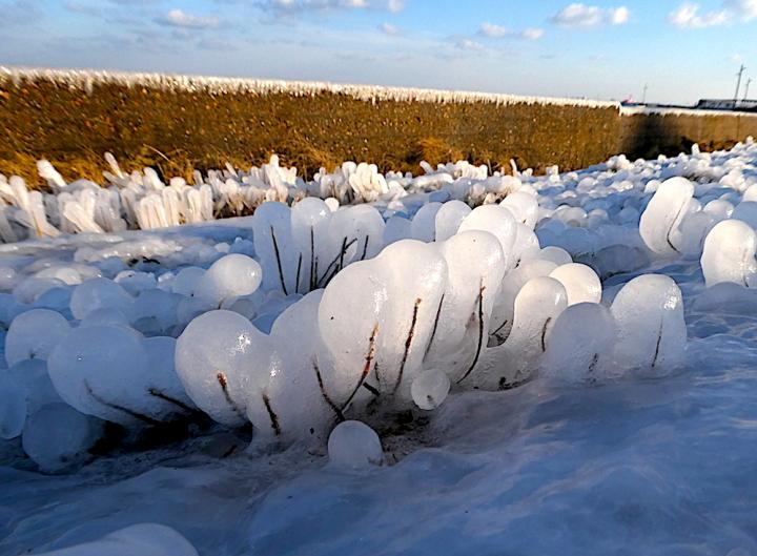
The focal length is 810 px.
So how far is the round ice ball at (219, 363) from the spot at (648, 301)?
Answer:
Around 34.7 centimetres, point to point.
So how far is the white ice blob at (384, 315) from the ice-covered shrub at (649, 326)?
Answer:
Around 22.9 centimetres, point to point.
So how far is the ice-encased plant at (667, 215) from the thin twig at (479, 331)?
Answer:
Around 62.0 centimetres, point to point.
